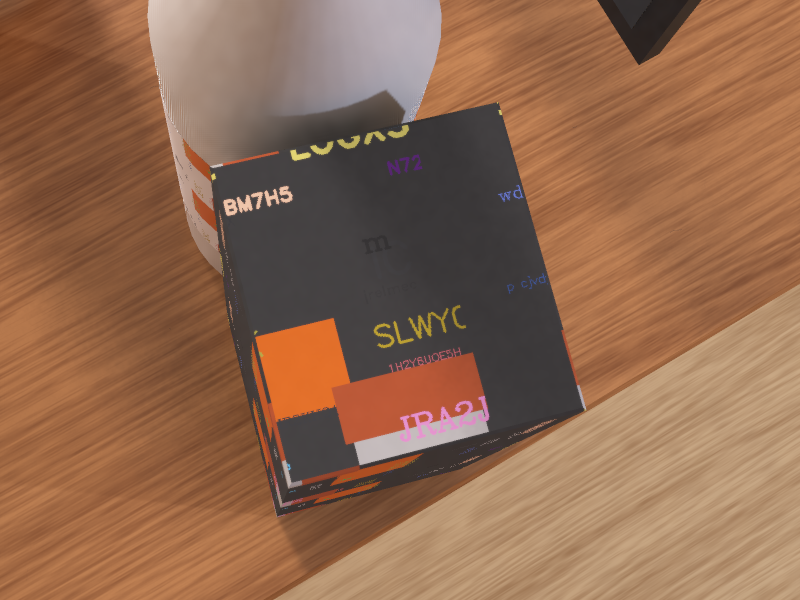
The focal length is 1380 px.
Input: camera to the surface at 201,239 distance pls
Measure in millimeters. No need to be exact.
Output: 502 mm
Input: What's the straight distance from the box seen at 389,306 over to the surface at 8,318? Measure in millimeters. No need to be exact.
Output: 244 mm
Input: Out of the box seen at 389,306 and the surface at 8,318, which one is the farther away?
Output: The surface at 8,318
